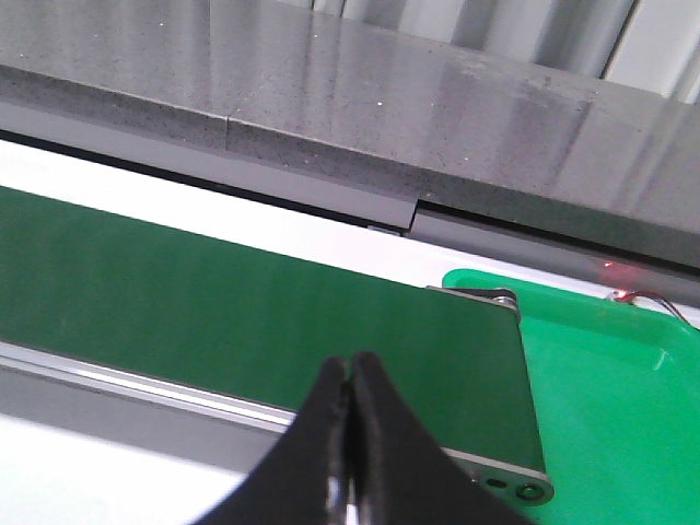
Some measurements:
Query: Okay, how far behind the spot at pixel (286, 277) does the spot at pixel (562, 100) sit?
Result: The spot at pixel (562, 100) is 46.7 cm farther back.
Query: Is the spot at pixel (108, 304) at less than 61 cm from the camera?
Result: Yes.
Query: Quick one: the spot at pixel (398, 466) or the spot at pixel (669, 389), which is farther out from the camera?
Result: The spot at pixel (669, 389), I'd say.
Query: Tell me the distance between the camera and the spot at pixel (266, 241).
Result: 56.0 cm from the camera.
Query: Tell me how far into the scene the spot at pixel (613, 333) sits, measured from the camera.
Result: Approximately 52.9 cm.
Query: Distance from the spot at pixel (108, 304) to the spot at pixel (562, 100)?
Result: About 78.0 cm apart.
